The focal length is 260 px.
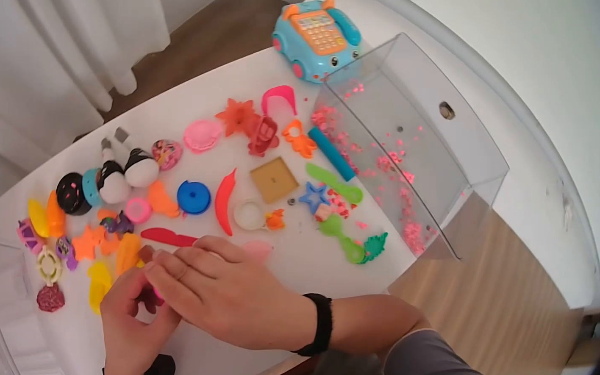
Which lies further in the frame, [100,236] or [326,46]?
[326,46]

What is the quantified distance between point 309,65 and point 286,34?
7.6 cm

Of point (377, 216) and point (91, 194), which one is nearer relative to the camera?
point (91, 194)

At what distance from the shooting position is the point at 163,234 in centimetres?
32.8

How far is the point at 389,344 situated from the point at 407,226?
0.633ft

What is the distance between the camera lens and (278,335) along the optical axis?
220 millimetres

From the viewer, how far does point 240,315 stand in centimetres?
20.7

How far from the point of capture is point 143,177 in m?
0.312

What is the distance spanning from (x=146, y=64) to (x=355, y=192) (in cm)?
131.3

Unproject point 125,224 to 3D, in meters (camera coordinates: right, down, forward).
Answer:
(-0.243, 0.058, 0.307)

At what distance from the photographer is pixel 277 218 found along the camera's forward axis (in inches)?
14.45

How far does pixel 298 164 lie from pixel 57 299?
456 mm

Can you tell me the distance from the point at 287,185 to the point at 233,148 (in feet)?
0.323

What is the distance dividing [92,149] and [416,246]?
0.565 metres

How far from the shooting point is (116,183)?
0.973 feet

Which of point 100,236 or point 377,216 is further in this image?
point 377,216

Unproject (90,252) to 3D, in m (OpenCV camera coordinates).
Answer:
(-0.304, 0.109, 0.287)

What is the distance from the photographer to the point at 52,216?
0.861 feet

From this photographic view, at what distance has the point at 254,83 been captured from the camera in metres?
0.422

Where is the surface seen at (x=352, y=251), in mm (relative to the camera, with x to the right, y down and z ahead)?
(83, 98, 385)

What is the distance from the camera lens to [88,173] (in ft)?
0.926
